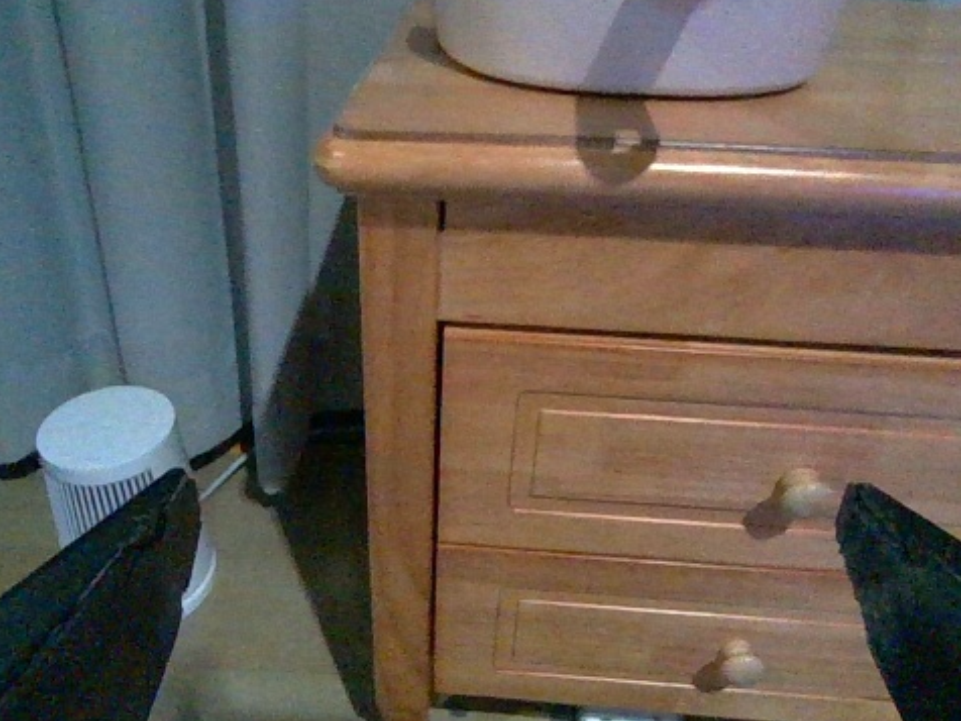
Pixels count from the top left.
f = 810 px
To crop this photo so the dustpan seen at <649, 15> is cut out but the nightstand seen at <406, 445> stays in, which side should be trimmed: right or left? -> right
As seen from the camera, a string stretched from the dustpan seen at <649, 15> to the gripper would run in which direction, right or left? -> left
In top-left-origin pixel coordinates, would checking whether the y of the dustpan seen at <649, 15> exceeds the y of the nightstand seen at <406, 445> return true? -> no
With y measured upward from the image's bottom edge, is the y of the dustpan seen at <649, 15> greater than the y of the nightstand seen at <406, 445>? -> yes
